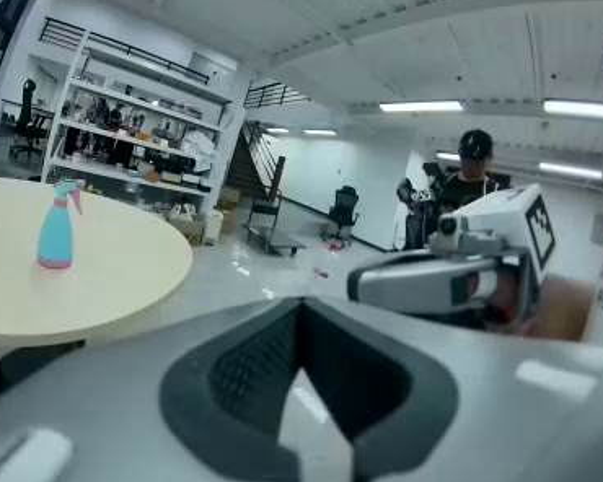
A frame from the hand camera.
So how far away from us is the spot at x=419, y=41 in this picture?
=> 6.3 feet.
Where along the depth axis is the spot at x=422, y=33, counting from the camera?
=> 5.8 feet.
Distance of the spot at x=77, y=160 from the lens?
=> 6.5 feet.
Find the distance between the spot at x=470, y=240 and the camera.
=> 0.6 feet.
